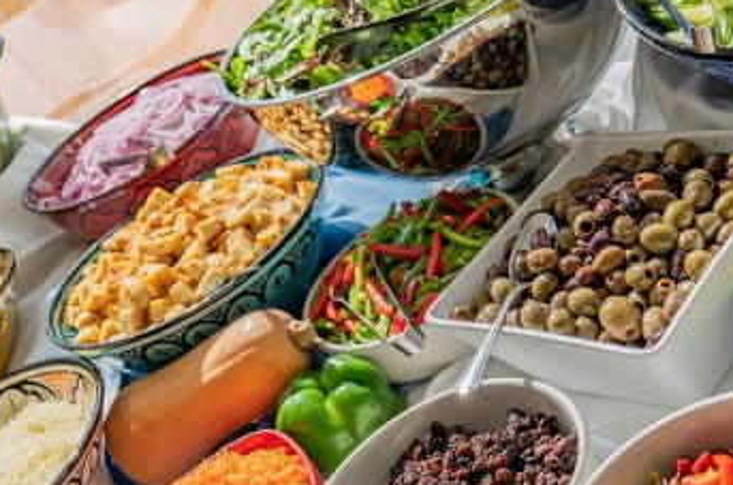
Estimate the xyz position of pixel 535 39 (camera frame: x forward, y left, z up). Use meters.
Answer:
(1.34, -0.18, 0.21)

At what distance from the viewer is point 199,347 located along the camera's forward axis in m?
1.50

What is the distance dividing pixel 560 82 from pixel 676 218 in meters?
0.27

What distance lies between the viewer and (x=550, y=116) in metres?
1.45

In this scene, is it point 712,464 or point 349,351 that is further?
point 349,351

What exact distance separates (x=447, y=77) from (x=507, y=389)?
34 cm

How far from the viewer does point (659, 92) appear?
1.39m

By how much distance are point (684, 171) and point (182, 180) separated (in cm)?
87

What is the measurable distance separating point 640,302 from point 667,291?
28mm

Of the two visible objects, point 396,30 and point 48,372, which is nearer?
point 396,30

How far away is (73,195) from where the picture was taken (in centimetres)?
198

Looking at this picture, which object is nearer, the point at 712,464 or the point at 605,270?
the point at 712,464

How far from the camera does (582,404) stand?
1.25 metres

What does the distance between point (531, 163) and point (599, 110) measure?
0.66 ft

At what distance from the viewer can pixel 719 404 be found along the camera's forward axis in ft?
3.31

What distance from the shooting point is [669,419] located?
1.02 m

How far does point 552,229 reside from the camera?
1280mm

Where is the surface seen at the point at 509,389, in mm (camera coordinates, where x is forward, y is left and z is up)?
(1187, -135, -139)

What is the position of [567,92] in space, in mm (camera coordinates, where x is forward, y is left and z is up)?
(1437, -227, 169)

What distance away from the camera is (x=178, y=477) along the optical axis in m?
1.46

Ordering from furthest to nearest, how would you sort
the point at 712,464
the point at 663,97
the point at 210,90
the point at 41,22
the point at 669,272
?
the point at 41,22
the point at 210,90
the point at 663,97
the point at 669,272
the point at 712,464

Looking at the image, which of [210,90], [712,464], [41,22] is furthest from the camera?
[41,22]

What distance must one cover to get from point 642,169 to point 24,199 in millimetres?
1142
